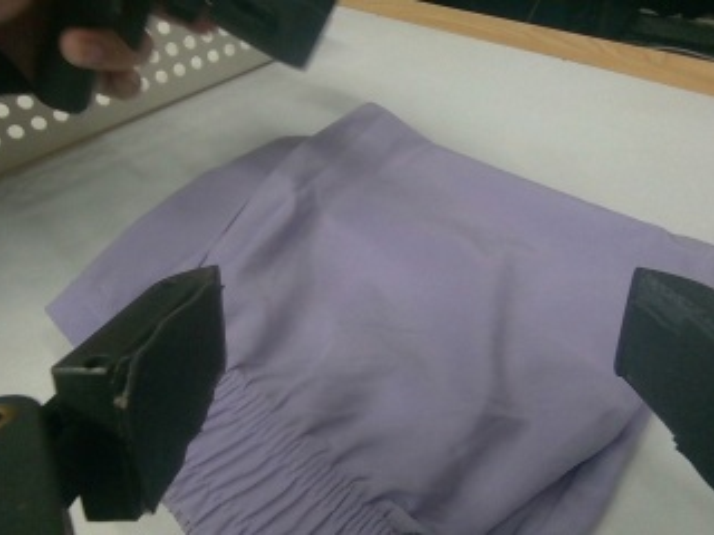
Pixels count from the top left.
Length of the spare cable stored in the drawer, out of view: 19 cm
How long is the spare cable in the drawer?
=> 19 cm
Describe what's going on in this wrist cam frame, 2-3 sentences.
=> A purple garment or piece of fabric with a gathered, elastic-looking section lies loosely spread on a pale work surface. Dark gripper jaws show at the left and right edges, and part of a hand or dark gripping device is at the top left. A perforated light panel and a wood-coloured edge border the surface.
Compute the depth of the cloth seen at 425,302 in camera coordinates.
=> 21.5 cm
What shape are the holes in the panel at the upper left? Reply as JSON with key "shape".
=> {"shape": "round"}
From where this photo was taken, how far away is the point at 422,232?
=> 24.6 cm
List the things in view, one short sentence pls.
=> Purple fabric, a pale work surface, dark gripper jaws, a perforated panel, a wood-coloured edge, and some fingers by a dark device.
